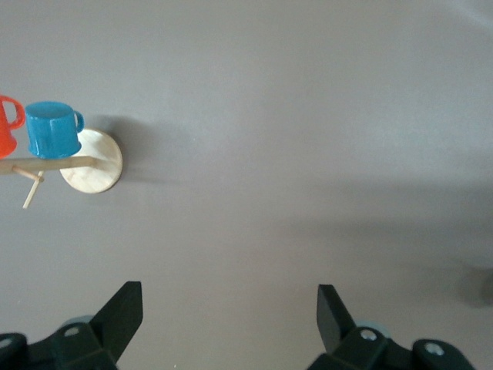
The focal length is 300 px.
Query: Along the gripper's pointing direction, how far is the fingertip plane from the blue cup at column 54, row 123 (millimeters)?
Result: Looks like 290 mm.
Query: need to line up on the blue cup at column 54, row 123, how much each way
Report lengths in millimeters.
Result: It needs 281 mm to the left and 134 mm up.
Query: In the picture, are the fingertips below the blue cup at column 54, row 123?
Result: Yes.
